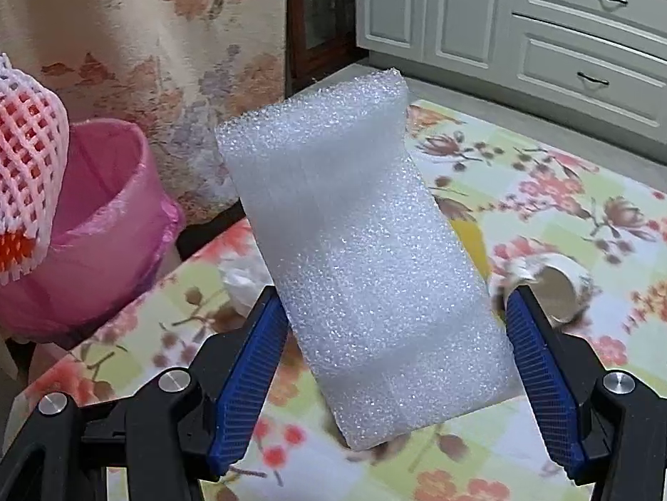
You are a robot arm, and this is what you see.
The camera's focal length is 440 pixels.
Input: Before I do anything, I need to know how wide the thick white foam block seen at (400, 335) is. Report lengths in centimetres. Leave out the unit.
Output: 4.8
